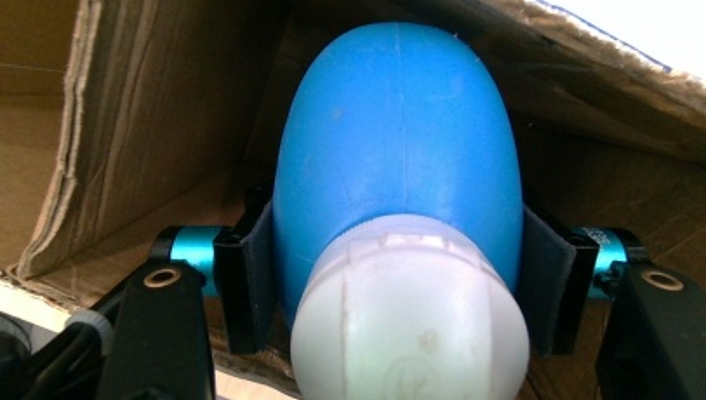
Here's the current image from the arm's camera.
<question>Report the depth value at the point at (89, 148). Measure in cm. Roughly is fine.</question>
<answer>8 cm</answer>
<question>For the point at (160, 11) and the point at (204, 60), which is farther from the camera?</question>
<answer>the point at (204, 60)</answer>
<question>Could you work out the distance between the point at (160, 11) and the point at (395, 122)? Measure in cm. Roughly is fine.</question>
<answer>6 cm</answer>
<question>Can you tell me whether the point at (395, 122) or the point at (291, 44) is closer to the camera?</question>
<answer>the point at (395, 122)</answer>
